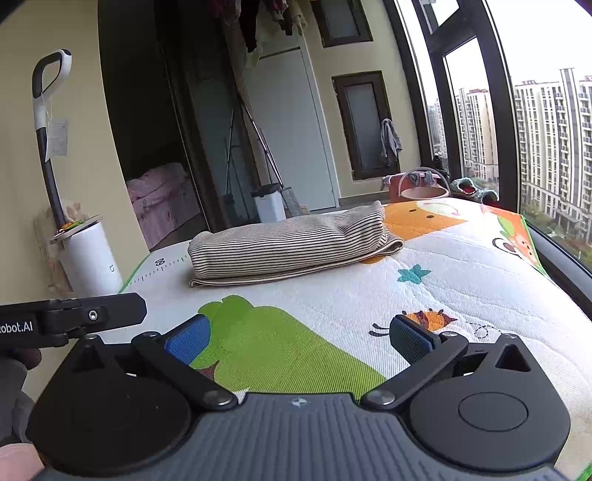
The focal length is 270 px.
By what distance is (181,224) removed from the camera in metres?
2.173

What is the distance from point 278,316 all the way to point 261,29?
2208 mm

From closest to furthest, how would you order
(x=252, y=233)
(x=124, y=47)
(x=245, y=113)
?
(x=252, y=233) → (x=124, y=47) → (x=245, y=113)

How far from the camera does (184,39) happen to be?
1.258 metres

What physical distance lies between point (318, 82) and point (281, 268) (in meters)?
2.219

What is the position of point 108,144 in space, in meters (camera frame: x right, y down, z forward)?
(-0.677, -0.378, 0.754)

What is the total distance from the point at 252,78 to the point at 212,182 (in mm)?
1173

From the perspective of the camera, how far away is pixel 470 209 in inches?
19.43

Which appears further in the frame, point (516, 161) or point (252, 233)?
point (516, 161)

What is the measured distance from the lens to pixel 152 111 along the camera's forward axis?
163.6 cm

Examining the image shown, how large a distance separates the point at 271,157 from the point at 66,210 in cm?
191.1

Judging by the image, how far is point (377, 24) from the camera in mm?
1714

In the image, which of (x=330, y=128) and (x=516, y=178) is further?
(x=330, y=128)

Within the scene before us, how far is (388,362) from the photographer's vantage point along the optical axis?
0.204 m

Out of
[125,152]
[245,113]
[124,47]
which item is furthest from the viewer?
[245,113]

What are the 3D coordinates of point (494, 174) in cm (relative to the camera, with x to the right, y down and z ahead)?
(97.1, -37.9, 109.1)

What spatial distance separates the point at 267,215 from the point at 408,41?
6.221 ft

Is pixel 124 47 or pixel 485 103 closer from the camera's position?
pixel 485 103

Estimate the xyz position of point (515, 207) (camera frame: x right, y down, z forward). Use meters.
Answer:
(0.925, -0.184, 0.908)

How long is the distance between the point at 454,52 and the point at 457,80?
18.1 cm

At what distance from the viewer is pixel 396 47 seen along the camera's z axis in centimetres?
178.4

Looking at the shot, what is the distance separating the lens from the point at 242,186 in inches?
93.46

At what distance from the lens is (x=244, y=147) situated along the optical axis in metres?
2.304
